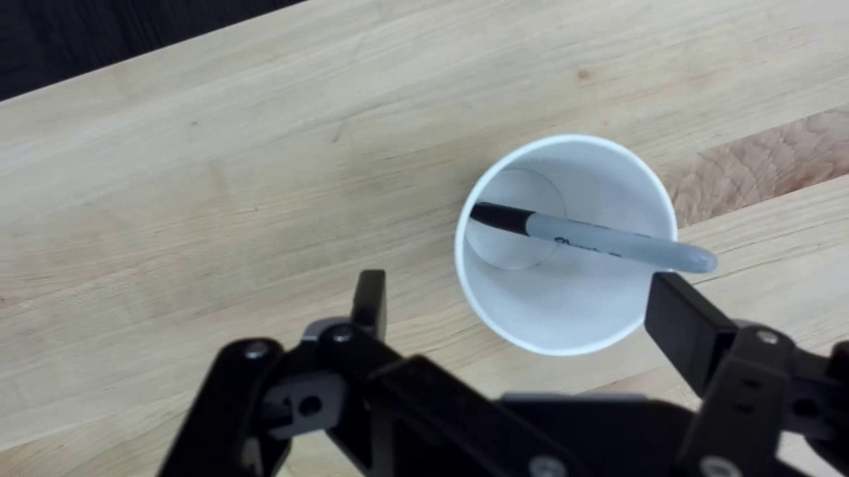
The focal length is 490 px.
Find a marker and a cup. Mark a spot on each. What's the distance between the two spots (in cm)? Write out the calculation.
Marker: pixel (667, 254), depth ~ 18.2 cm
Cup: pixel (558, 295), depth ~ 24.9 cm
Gap across the image ~ 3.3 cm
Depth gap = 24.9 - 18.2 = 6.7 cm
Total distance = sqrt(gap across the image**2 + depth gap**2) = sqrt(3.3**2 + 6.7**2) = 7.5 cm
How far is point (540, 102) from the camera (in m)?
0.286
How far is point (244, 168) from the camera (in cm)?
28.4
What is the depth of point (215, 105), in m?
0.277
